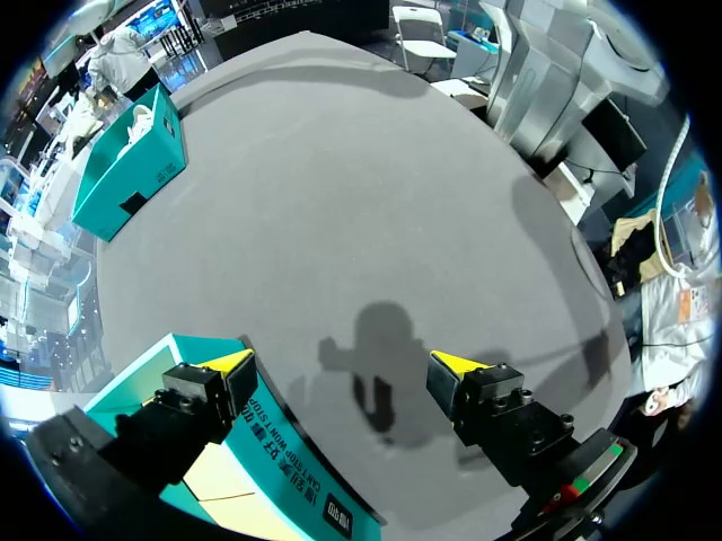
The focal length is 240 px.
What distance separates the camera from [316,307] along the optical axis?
304 mm

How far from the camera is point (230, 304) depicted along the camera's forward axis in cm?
30.8

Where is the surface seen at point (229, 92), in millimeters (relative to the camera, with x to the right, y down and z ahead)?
(-359, -513, 479)

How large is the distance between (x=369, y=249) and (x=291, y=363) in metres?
0.184

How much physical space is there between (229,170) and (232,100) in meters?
0.293

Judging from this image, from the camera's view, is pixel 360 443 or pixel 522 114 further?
pixel 522 114

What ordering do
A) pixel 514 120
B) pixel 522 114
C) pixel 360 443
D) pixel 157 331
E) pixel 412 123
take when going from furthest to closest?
pixel 514 120 > pixel 522 114 > pixel 412 123 > pixel 157 331 > pixel 360 443

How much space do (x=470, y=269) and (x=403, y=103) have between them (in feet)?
1.255

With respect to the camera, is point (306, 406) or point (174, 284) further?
point (174, 284)

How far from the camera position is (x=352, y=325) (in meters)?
0.296

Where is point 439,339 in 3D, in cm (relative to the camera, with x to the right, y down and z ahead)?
(11.1, 9.1, 28.6)

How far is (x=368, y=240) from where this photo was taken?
1.077 ft

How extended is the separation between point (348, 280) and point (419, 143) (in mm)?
282

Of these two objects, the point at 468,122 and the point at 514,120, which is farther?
the point at 514,120

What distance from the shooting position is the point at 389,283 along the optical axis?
12.21 inches

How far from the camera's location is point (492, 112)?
621mm

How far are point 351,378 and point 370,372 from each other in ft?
0.082

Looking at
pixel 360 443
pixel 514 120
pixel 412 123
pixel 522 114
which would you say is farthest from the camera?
pixel 514 120

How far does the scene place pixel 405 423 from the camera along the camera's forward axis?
0.841 feet

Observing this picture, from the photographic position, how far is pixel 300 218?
342mm

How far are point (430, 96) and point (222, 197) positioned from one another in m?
0.499

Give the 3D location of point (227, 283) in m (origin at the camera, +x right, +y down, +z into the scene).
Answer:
(-0.186, 0.020, 0.318)

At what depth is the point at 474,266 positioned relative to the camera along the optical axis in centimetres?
31.2
